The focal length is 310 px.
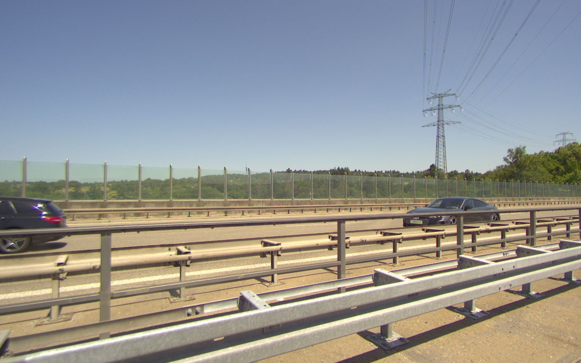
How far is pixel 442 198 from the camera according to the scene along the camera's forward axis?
3772 centimetres

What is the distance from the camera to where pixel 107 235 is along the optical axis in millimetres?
9214

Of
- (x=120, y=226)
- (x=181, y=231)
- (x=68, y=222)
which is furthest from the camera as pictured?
(x=181, y=231)

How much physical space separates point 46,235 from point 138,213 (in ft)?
7.46

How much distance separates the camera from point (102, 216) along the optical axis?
9205mm

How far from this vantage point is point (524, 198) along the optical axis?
45.9 meters

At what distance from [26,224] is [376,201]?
88.6 feet

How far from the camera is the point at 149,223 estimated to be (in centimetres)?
986

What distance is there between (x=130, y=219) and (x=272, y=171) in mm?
17257

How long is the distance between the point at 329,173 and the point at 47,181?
21.0 m

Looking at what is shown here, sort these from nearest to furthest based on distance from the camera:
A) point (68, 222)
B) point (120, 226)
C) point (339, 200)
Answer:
point (68, 222), point (120, 226), point (339, 200)

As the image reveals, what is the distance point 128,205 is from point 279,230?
5.59 meters

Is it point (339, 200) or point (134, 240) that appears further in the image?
point (339, 200)

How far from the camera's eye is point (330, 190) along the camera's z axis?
2921 centimetres

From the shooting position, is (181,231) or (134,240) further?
(181,231)

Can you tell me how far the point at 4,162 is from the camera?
1788cm

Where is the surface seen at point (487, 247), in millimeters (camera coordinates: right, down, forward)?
(4871, 1572, 7564)

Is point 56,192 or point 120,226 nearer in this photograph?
point 120,226

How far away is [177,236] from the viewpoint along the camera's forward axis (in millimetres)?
11027

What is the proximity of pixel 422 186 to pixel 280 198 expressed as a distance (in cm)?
1932

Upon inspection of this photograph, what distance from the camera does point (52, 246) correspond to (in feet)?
28.5

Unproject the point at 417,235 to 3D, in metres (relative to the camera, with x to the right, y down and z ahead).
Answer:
(2.80, 1.14, 6.82)

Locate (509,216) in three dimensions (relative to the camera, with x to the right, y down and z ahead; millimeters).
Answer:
(6492, 1007, 9079)
